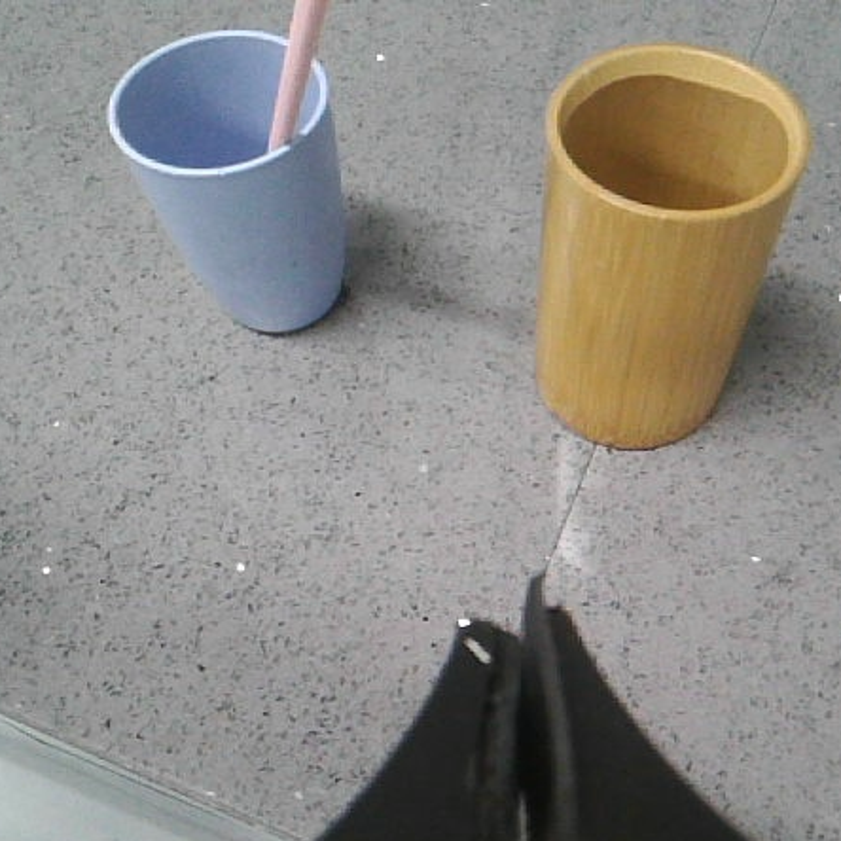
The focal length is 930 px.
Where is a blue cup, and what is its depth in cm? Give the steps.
Location: (254, 218)
Opposite edges: (166, 224), (335, 130)
Apparent span = √((335 - 166)² + (224 - 130)²) = 193 px
True span ≈ 7.2 cm
Depth = focal length × true span / apparent span = 930 × 7.2 / 193 = 34.7 cm
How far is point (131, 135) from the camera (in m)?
0.343
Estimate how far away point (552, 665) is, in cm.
9.7
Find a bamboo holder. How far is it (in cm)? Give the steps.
Location: (680, 143)
Opposite edges: (570, 424), (707, 52)
Apparent span = √((707 - 570)² + (424 - 52)²) = 396 px
True span ≈ 14.5 cm
Depth = focal length × true span / apparent span = 930 × 14.5 / 396 = 34.1 cm
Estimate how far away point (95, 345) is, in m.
0.415
